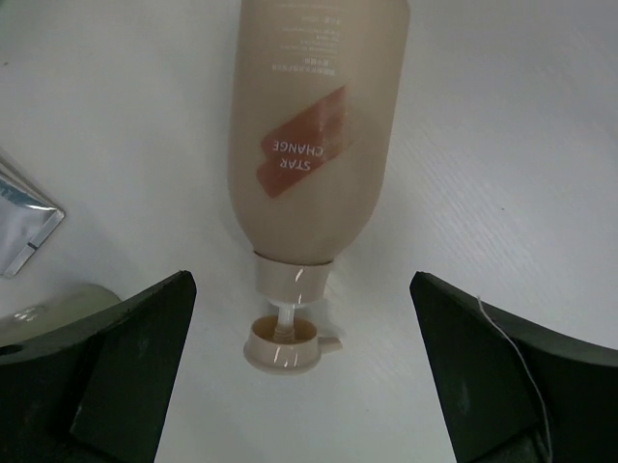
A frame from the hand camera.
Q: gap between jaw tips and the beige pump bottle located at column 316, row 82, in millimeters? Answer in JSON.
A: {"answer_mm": 92}
